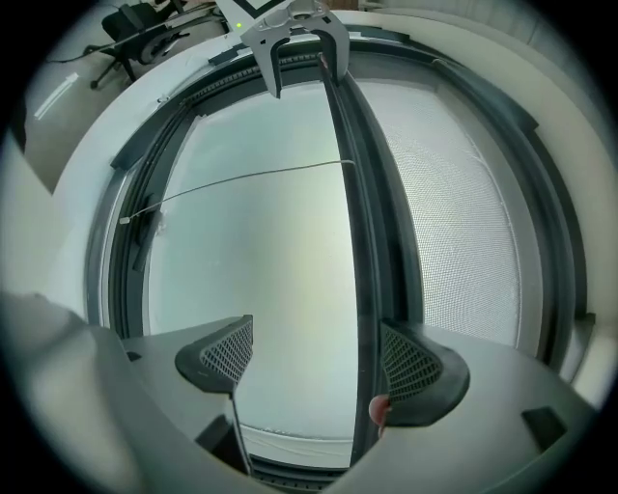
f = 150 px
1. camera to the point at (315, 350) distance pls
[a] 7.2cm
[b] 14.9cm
b
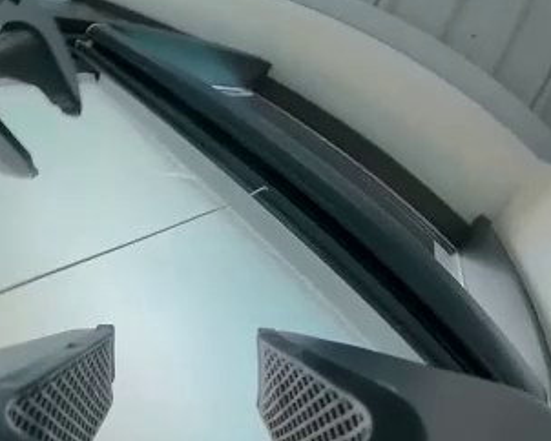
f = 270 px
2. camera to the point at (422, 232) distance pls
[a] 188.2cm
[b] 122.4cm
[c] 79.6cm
c
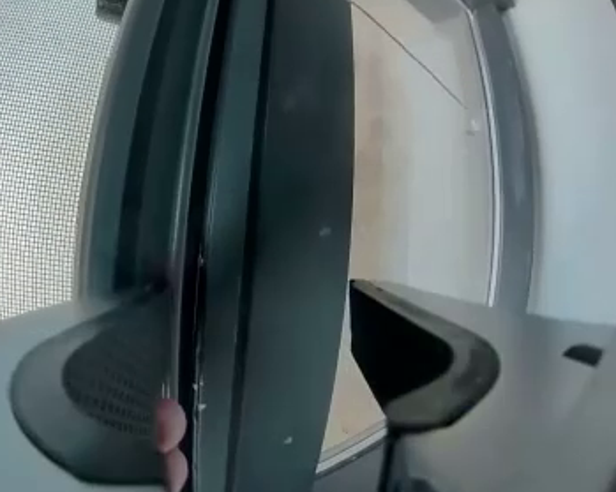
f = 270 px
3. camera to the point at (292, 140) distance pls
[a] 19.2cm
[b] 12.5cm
b
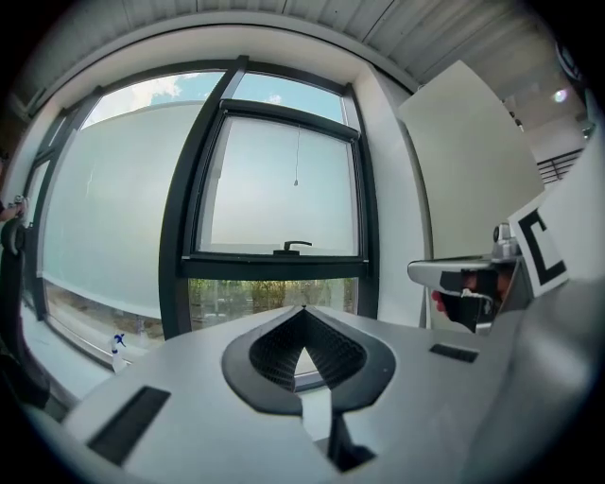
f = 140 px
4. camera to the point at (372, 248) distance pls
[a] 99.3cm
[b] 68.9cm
b
